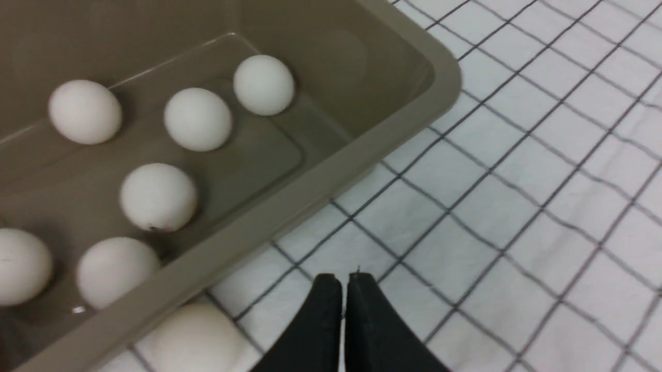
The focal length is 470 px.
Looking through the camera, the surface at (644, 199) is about 31.3 cm away.
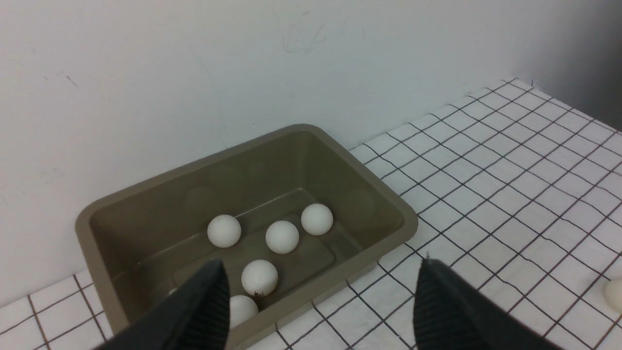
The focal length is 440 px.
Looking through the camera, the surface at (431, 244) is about 54.4 cm away.
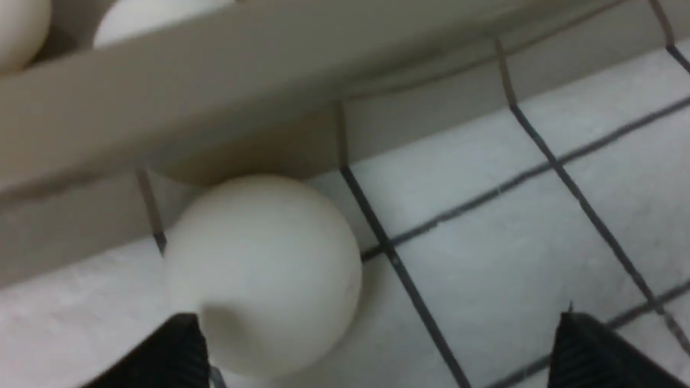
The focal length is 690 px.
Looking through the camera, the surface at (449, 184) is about 17.4 cm away.
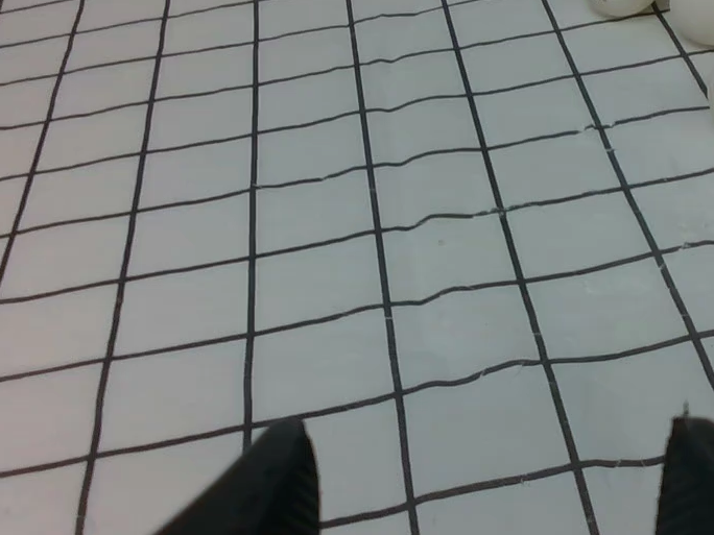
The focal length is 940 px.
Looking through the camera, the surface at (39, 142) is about 44.1 cm away.
